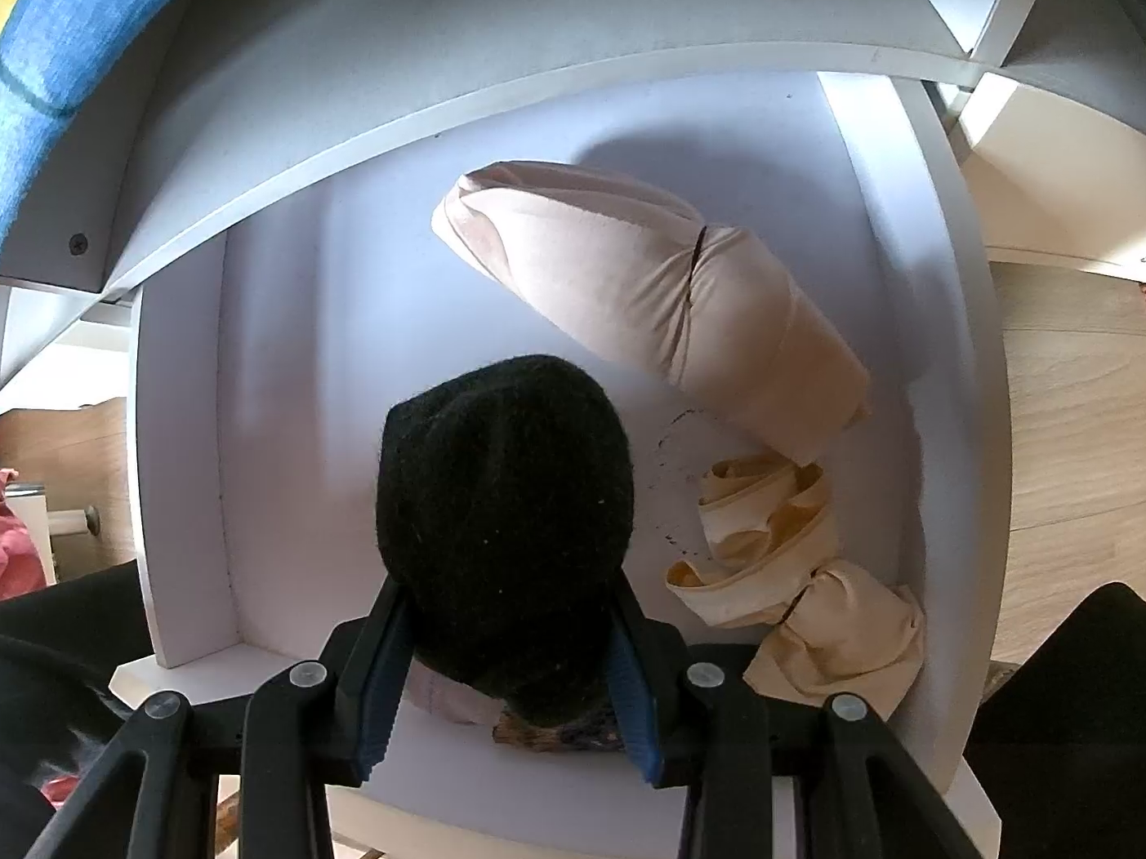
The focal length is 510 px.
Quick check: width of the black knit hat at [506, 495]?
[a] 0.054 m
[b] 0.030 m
a
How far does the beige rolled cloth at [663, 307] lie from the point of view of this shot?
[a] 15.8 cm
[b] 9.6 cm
a
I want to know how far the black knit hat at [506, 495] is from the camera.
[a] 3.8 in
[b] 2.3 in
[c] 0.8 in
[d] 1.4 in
a
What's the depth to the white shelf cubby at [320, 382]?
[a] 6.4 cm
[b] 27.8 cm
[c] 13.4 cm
b
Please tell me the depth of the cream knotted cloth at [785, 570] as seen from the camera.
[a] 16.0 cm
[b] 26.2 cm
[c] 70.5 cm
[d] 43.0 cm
a
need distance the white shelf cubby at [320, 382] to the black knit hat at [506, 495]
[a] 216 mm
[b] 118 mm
a
